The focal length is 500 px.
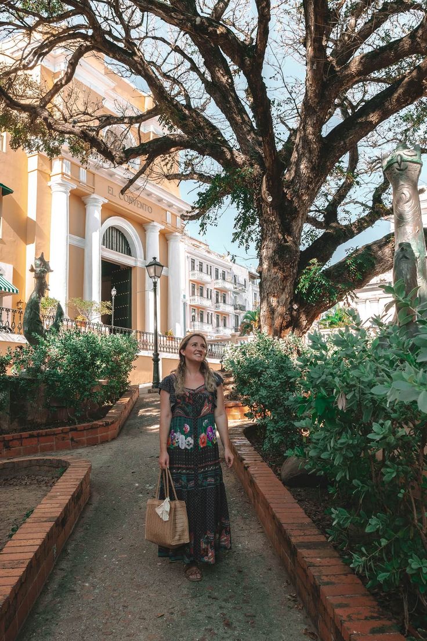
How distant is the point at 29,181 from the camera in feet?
68.8

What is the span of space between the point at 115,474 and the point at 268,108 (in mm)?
5849

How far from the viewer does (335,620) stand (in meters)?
2.15

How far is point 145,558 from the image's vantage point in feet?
11.6

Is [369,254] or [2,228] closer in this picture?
[369,254]

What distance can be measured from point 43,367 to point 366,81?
817cm

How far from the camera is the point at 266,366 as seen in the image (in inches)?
234

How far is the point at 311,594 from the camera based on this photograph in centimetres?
257

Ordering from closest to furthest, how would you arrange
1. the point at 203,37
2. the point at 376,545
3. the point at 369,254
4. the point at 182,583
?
the point at 376,545 < the point at 182,583 < the point at 203,37 < the point at 369,254

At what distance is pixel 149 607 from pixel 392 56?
310 inches

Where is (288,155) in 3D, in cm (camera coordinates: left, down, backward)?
(-143, -316, -954)

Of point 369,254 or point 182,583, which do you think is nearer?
point 182,583

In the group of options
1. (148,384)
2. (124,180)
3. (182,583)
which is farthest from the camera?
(124,180)

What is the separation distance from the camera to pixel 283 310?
8.68 m

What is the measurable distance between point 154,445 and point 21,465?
6.53ft

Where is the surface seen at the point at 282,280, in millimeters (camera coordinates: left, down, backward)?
(-1203, -690, -8609)

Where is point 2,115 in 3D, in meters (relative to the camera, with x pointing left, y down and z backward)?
(4.03, -3.91, -9.48)

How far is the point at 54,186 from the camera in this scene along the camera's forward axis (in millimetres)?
21141

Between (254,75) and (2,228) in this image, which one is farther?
(2,228)

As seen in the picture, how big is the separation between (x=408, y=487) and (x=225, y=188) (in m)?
7.25

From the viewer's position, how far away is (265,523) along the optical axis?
3.86 metres

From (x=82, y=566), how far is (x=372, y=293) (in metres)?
33.0

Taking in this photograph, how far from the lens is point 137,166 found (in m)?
27.4
